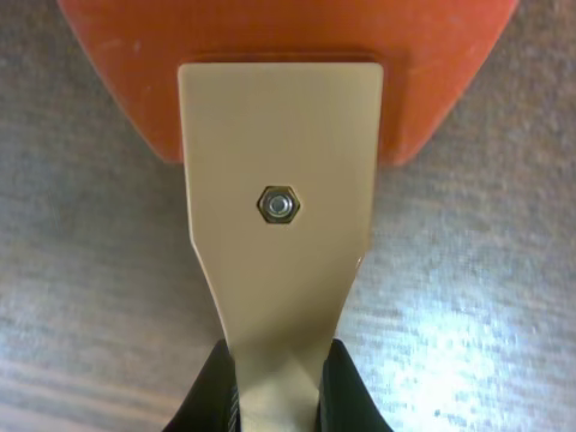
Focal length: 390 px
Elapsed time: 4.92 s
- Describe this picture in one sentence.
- A flat beige piece with a metal fastener in it is held between dark gripper fingers, in front of an orange-red object on a shiny, speckled brown surface.
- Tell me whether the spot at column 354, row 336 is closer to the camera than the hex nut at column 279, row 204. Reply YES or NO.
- NO
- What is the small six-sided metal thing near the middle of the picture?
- A hex nut
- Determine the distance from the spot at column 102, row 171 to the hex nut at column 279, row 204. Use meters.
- 0.051 m
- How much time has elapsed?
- The elapsed time is 4.92 s.
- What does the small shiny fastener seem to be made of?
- Metal
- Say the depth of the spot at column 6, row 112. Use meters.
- 0.090 m
